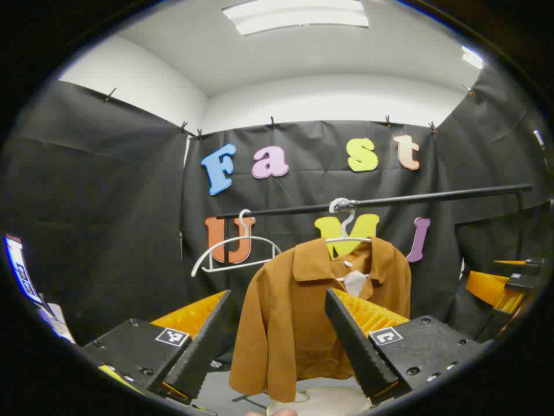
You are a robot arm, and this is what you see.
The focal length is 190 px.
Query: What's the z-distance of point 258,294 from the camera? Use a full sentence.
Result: The depth of point 258,294 is 292 millimeters.
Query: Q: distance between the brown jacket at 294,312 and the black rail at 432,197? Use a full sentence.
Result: The segment joining the brown jacket at 294,312 and the black rail at 432,197 has a length of 318 millimeters.
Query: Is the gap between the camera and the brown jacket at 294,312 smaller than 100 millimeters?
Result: no
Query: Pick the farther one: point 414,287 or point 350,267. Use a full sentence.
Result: Depth comparison of point 414,287 and point 350,267: the farther is point 414,287.
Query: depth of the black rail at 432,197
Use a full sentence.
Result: The camera is separated from the black rail at 432,197 by 212 millimeters.
